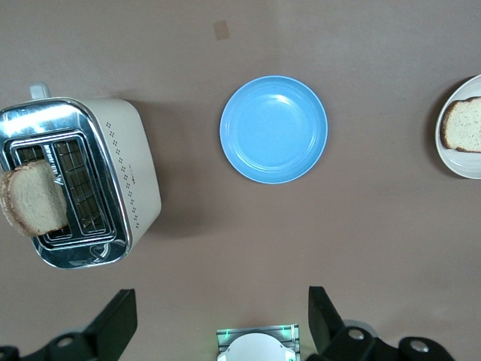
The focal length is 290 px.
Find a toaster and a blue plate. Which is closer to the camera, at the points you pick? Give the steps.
Toaster: pixel (91, 139), depth ~ 38.7 cm
Blue plate: pixel (274, 119), depth ~ 54.3 cm
Compare the depths: 38.7 < 54.3
Closer to the camera: toaster
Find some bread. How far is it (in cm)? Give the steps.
Pixel: (32, 199)
Edge pixels: (20, 166), (44, 233)
Span in the image = sqrt((44 - 20)**2 + (233 - 166)**2) = 71 px
Actual span ~ 9.6 cm
Depth = focal length * actual span / span in the image = 290 * 9.6 / 71 = 39.2 cm
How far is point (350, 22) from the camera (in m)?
0.505
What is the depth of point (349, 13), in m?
0.502
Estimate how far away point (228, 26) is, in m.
0.510
